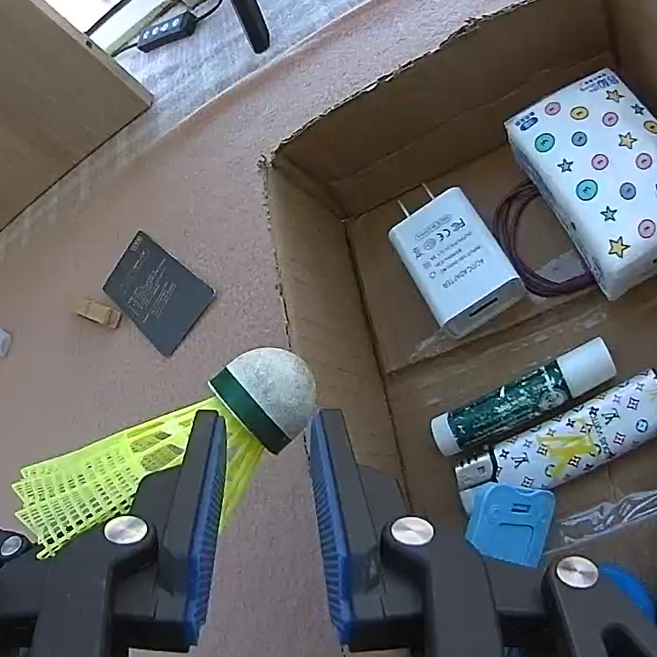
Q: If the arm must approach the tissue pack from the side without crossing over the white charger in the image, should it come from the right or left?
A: right
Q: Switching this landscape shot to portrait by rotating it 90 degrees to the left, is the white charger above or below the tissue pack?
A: below
